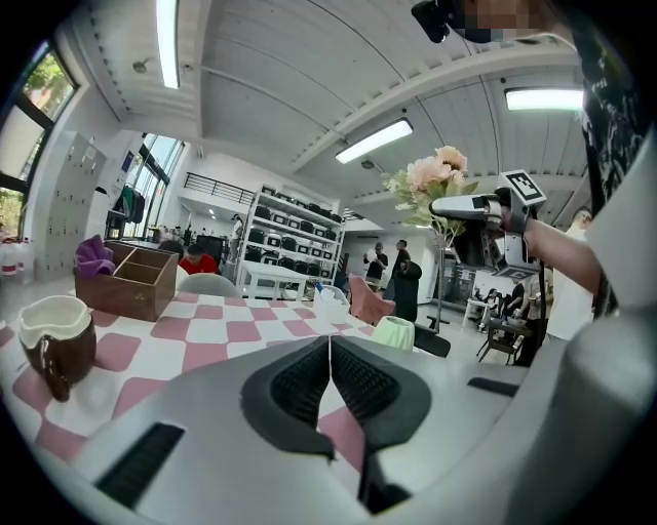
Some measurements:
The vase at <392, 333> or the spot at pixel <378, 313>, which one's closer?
The vase at <392, 333>
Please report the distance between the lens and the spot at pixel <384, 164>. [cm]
~242.4 centimeters
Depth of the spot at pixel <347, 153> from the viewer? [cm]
~190.4 centimeters
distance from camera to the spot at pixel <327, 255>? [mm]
~3442 millimeters
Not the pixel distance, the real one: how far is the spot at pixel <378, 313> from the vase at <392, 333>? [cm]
~214.5 centimeters
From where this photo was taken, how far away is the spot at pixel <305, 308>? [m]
~0.522 meters
